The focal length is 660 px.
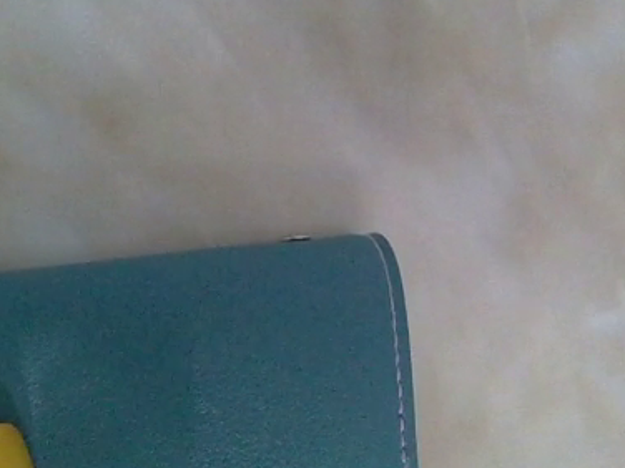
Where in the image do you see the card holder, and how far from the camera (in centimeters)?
(213, 395), 10.3 centimeters

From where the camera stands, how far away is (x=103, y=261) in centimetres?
10.9

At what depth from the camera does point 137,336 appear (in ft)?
0.327

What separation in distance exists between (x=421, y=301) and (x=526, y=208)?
0.031 m

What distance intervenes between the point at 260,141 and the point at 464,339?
0.195 feet

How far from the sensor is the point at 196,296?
0.336 ft

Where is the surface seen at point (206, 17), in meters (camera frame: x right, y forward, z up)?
(-0.018, 0.112, 0.037)

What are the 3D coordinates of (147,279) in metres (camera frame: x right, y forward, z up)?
(-0.025, 0.101, -0.007)

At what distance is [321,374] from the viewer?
108mm

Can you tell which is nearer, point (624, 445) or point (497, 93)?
point (497, 93)

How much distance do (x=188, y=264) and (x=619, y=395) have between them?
0.109 metres

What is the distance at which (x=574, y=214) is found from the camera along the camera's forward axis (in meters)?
0.143

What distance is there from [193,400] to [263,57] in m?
0.060

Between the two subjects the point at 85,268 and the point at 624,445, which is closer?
the point at 85,268

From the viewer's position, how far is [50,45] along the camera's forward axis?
0.340 feet

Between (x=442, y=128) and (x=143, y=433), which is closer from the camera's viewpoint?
(x=143, y=433)

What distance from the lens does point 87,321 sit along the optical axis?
9.8 centimetres

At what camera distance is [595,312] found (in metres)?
0.148
